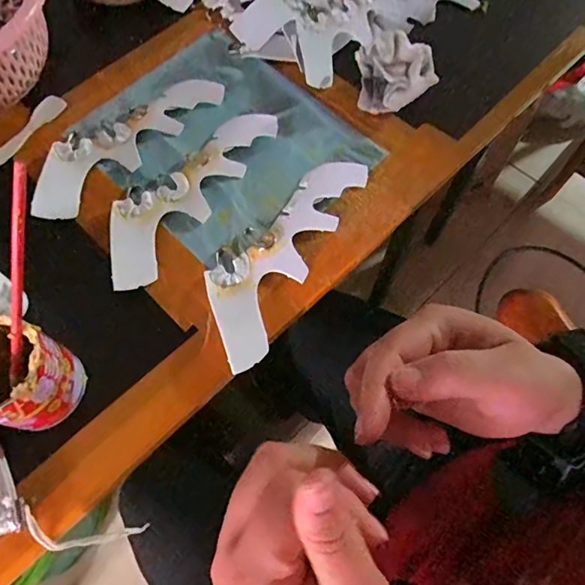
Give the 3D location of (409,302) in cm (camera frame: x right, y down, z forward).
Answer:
(26.3, 2.3, 102.9)

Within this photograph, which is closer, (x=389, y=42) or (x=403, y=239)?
(x=389, y=42)

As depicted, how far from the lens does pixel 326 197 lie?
0.416 m

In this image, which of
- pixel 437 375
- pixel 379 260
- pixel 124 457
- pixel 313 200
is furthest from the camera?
pixel 379 260

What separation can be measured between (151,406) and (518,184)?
112.1cm

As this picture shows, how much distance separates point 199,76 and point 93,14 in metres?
0.130

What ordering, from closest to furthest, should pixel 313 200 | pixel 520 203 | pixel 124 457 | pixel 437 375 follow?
pixel 437 375, pixel 124 457, pixel 313 200, pixel 520 203

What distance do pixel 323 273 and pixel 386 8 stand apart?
1.032 feet

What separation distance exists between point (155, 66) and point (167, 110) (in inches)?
2.71

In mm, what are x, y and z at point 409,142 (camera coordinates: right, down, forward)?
(112, -144, 436)

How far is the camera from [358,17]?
1.575ft

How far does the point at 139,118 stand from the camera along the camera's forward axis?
44.6 centimetres

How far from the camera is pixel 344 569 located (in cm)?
16.8

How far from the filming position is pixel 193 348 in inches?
14.17

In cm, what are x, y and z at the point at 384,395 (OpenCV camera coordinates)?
(4.3, 4.8, 21.1)

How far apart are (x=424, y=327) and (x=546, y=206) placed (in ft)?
3.500

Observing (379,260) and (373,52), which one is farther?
(379,260)

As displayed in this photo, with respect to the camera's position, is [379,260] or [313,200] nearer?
[313,200]

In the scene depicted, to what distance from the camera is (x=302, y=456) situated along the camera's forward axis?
0.657ft

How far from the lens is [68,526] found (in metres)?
0.309

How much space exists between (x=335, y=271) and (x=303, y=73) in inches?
8.41

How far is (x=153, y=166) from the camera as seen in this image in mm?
427

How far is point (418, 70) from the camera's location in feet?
1.441
